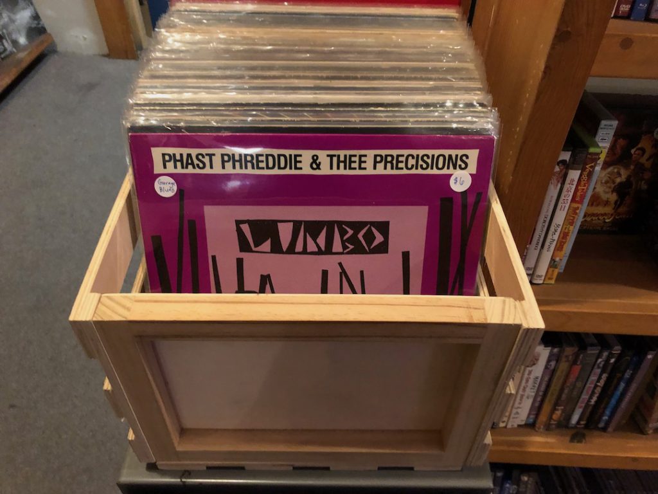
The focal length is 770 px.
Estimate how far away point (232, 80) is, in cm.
67.3
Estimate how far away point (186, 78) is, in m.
0.669
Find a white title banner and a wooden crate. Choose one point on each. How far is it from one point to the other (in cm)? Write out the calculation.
White title banner: pixel (311, 161), depth ≈ 65.7 cm
Wooden crate: pixel (304, 366), depth ≈ 63.5 cm
Gap in the image plane ≈ 17.2 cm
Depth gap = 65.7 − 63.5 = 2.2 cm
Distance = √(gap in the image plane² + depth gap²) = √(17.2² + 2.2²) = 17.3 cm
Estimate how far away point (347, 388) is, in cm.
66.2
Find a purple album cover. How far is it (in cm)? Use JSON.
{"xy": [313, 212], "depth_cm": 68.2}
